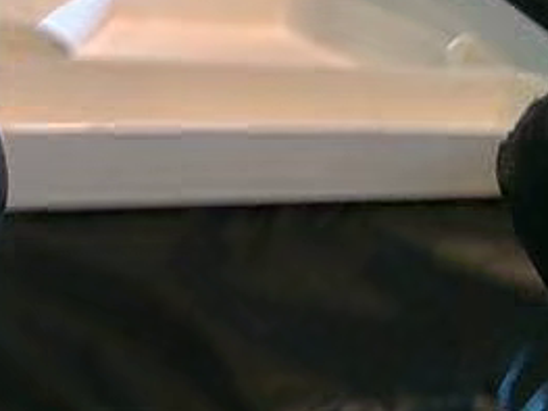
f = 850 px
nearer item, point x=178, y=359 vs point x=215, y=263: point x=178, y=359
measured depth of point x=9, y=63: 32.3 centimeters
measured depth of point x=228, y=134: 32.0 centimeters
distance from camera to point x=242, y=278: 30.4 centimeters
depth order point x=307, y=301 vs point x=449, y=44 - farther: point x=449, y=44
